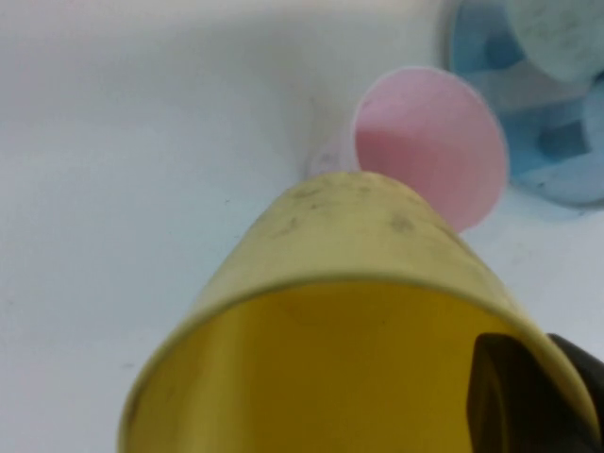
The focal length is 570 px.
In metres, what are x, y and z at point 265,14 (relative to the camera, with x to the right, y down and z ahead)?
(-0.019, -0.130, 0.339)

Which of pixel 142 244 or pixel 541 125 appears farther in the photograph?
pixel 541 125

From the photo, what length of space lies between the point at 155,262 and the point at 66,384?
7.2 centimetres

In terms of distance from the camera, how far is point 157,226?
11.85 inches

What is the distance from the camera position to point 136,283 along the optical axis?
0.294 m

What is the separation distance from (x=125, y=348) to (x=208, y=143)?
11.7cm

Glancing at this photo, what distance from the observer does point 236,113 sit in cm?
32.3

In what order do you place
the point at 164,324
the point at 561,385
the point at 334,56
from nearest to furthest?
the point at 561,385 < the point at 164,324 < the point at 334,56

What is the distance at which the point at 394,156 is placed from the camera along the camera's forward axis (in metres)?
0.325

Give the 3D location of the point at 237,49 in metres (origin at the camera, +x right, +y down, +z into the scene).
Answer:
(-0.035, -0.106, 0.329)

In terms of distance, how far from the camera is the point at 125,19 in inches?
12.31

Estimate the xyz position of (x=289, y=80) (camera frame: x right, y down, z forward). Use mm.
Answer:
(-5, -91, 336)

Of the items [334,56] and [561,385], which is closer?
[561,385]

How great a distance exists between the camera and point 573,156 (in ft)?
1.125

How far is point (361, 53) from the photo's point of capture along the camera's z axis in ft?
1.164

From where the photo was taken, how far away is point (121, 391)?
0.286 meters

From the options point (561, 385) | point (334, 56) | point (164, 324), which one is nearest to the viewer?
point (561, 385)

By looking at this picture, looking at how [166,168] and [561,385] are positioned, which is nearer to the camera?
[561,385]

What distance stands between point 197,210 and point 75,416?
119mm

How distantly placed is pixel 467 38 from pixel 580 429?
1.122ft

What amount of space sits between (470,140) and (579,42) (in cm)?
8.0

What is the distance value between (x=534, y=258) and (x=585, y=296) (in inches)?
1.77

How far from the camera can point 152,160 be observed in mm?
305
